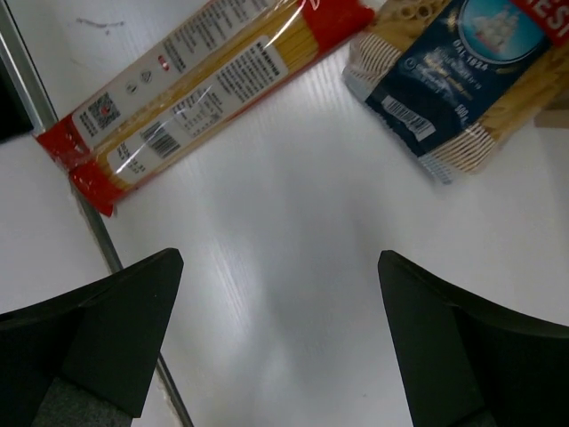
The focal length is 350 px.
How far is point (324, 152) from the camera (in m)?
0.303
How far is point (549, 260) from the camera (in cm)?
31.6
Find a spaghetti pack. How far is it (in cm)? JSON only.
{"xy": [240, 48], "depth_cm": 25.5}
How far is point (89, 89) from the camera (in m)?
0.302
